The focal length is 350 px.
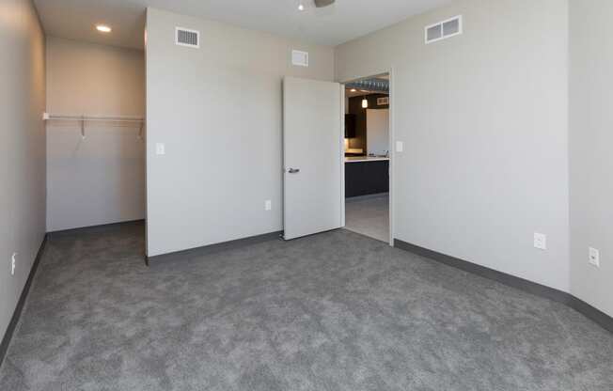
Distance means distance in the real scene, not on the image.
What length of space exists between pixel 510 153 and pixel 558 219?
658mm

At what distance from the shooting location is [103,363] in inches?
76.9

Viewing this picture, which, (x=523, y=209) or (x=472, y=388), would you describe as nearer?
(x=472, y=388)

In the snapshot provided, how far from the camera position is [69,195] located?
4.79m

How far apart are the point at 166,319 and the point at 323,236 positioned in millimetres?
2648

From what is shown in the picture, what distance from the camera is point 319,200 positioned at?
488 cm

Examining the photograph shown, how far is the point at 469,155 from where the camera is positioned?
3363mm

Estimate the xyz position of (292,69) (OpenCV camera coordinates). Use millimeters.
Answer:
(-183, -1701, 4641)

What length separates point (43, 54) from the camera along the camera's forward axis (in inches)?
167

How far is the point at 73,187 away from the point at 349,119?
7.90 m

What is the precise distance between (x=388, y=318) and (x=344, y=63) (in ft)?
11.9

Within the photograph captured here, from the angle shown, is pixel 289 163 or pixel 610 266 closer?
pixel 610 266

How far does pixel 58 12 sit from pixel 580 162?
199 inches

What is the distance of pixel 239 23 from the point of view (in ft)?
13.0

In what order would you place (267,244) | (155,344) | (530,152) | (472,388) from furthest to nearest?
(267,244)
(530,152)
(155,344)
(472,388)

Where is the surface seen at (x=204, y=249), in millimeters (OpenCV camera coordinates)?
(-1196, 634, 4047)

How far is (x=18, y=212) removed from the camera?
2.62 metres

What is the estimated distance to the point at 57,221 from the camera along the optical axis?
474cm

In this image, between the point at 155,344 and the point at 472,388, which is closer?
the point at 472,388

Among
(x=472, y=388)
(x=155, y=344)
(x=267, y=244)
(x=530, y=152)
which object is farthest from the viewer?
(x=267, y=244)

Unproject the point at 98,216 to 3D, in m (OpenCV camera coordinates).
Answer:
(-3.03, 0.31, 5.03)

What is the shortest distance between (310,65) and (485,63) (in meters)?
2.36

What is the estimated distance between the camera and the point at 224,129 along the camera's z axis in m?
4.09
